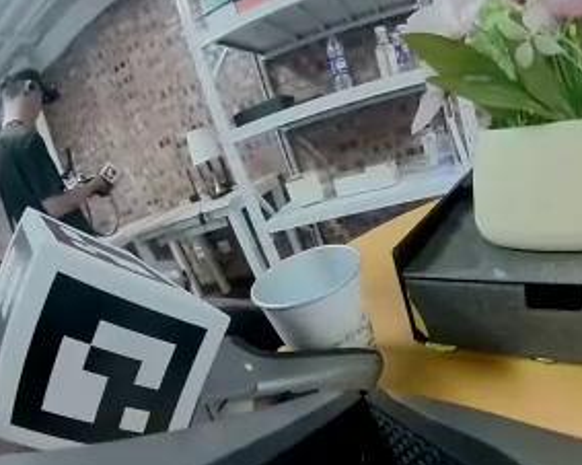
is pixel <293, 274> behind pixel <457, 342> depth-wise
Answer: Yes.
At what distance from the camera does pixel <356, 68> appear?
Answer: 1.53 metres.
State how much farther from the camera pixel <344, 21> is than pixel <484, 451>.
Answer: 1.36 metres.
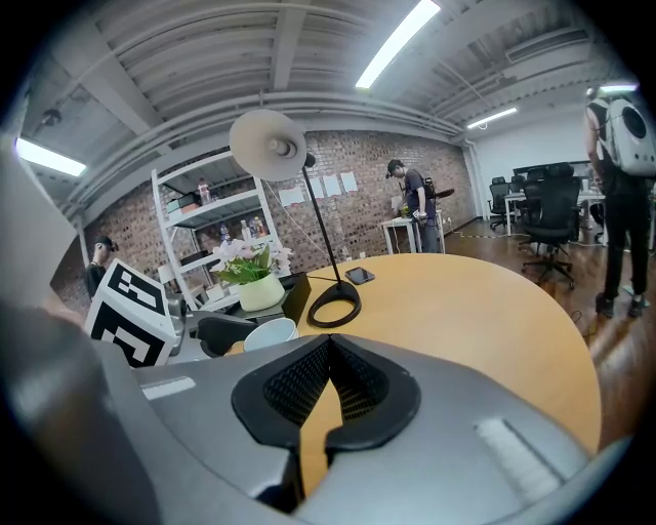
At what distance from the camera does pixel <393, 237> appear?
Answer: 2.42 metres.
State how much farther from the camera pixel <381, 242> is than pixel <267, 148>.
Answer: 2.12 metres.
